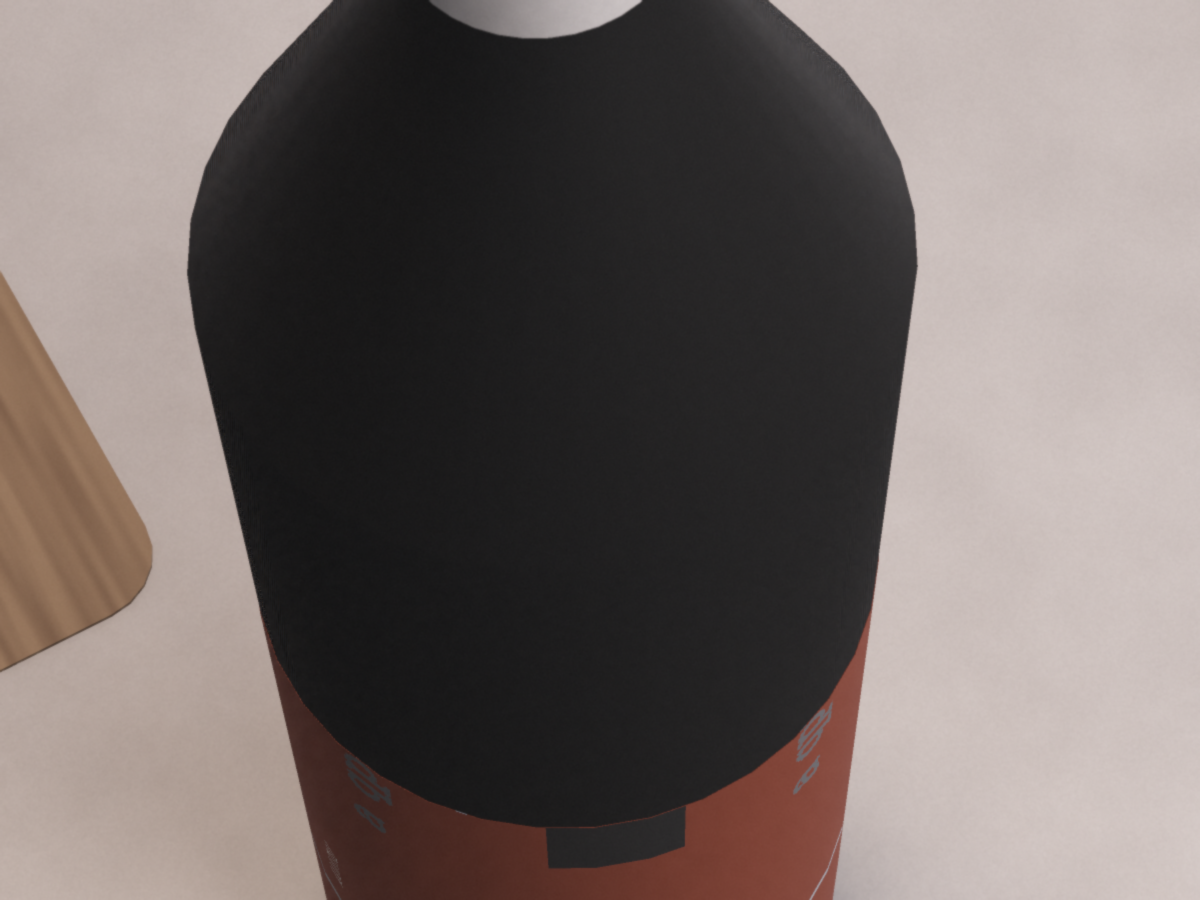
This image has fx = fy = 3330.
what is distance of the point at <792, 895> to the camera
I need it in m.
0.513
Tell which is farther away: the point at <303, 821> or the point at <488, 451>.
point at <303, 821>
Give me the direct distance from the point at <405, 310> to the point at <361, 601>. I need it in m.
0.051
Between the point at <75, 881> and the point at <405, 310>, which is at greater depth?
point at <75, 881>
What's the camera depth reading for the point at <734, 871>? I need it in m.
0.481
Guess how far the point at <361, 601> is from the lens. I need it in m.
0.403
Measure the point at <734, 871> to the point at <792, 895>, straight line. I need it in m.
0.035
